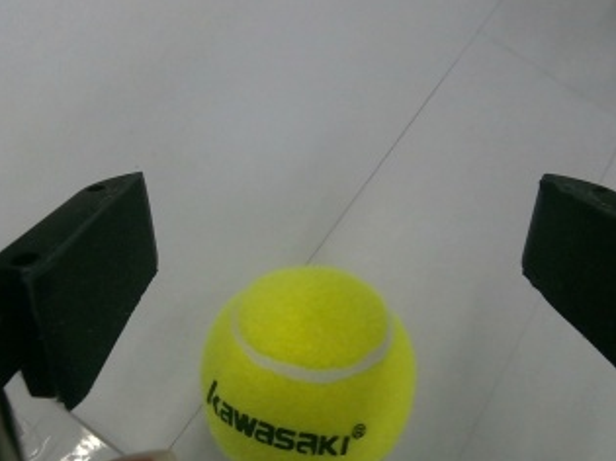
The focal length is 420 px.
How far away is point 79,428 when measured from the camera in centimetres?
15.2

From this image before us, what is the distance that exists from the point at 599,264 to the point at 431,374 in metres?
0.108

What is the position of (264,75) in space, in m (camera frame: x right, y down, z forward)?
(-0.021, -0.076, 0.207)

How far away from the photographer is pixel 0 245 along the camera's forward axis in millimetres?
171

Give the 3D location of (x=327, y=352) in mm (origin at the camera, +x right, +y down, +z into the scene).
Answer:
(5, 31, 109)

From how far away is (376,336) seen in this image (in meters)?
0.115

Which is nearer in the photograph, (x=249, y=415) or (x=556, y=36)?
(x=249, y=415)

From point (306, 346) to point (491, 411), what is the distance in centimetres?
10.2

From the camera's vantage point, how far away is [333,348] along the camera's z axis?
0.110 metres

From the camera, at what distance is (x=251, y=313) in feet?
0.389

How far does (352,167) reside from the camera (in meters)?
0.195

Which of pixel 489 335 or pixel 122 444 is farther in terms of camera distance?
pixel 489 335

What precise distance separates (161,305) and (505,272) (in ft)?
0.481

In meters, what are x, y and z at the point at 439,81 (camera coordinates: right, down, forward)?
(0.067, -0.076, 0.215)

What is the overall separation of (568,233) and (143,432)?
151 mm

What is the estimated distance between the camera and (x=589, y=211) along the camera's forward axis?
0.075 meters

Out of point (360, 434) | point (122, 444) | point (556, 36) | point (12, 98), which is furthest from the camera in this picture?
point (556, 36)

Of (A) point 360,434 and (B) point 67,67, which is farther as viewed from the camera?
(B) point 67,67

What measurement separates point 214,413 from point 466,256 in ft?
0.408

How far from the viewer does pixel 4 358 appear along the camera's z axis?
6.2cm

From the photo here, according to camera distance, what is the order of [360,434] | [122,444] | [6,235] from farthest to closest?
[6,235]
[122,444]
[360,434]

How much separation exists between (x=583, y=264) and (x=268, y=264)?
0.396 ft

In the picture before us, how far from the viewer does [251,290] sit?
12.7 cm
